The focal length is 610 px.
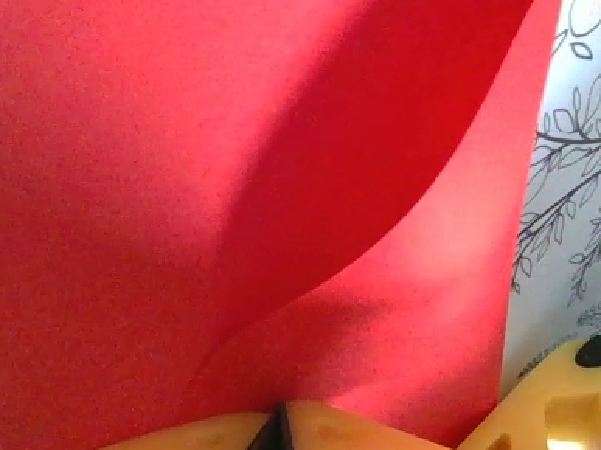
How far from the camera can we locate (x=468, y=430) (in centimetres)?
12.3

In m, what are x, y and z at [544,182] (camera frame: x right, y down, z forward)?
(0.041, -0.007, 0.106)

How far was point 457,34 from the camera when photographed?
7.8 cm

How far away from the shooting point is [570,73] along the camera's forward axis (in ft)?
0.32

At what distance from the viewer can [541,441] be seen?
112mm

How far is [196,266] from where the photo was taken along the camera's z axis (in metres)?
0.07

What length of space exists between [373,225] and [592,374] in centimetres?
5.9

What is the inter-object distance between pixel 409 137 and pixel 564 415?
69mm

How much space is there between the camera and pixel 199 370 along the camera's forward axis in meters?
0.08

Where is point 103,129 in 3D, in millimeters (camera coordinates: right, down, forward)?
(-19, -9, 57)

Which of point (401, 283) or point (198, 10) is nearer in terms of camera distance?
point (198, 10)

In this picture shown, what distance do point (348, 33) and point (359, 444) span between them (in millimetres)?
49

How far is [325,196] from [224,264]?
0.051ft

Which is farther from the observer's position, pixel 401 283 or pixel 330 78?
pixel 401 283

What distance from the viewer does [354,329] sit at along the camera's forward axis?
0.299 feet

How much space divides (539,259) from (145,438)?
7.8cm

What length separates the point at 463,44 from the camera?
7.9 cm

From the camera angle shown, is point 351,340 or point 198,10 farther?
point 351,340

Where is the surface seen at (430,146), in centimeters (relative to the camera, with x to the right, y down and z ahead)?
(1.8, -1.1, 8.4)

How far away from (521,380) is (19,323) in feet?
0.32

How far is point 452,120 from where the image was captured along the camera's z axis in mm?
84
